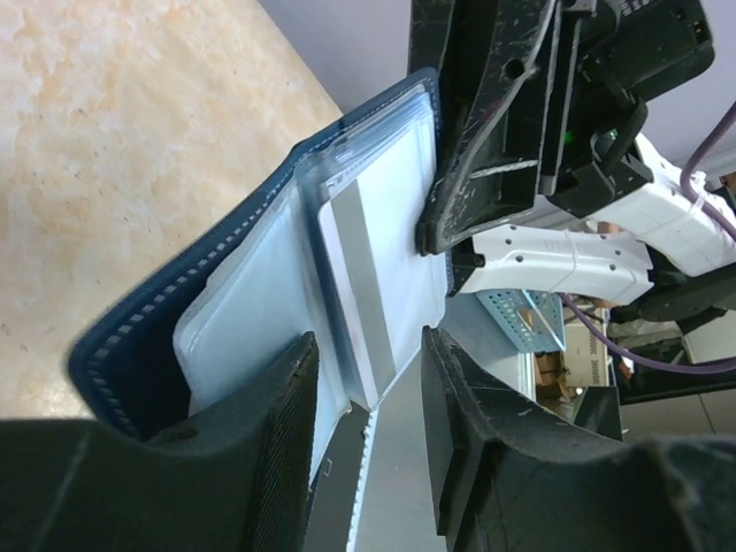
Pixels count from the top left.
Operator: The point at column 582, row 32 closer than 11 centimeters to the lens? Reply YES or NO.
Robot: NO.
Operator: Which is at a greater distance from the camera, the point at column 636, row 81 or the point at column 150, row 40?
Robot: The point at column 150, row 40.
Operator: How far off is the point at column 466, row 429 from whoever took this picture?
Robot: Approximately 7.9 centimeters.
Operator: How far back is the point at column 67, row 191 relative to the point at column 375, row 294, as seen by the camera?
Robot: Approximately 16.3 centimeters.
